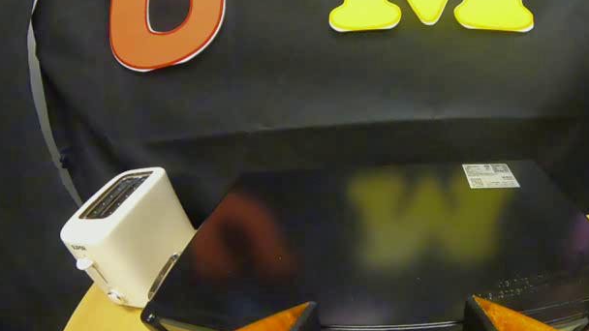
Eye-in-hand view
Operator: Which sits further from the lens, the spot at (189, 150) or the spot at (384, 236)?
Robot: spot at (189, 150)
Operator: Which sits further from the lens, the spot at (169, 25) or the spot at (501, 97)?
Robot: spot at (169, 25)
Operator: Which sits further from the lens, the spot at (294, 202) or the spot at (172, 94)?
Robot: spot at (172, 94)
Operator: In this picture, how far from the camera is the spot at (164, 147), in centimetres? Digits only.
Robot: 55.3
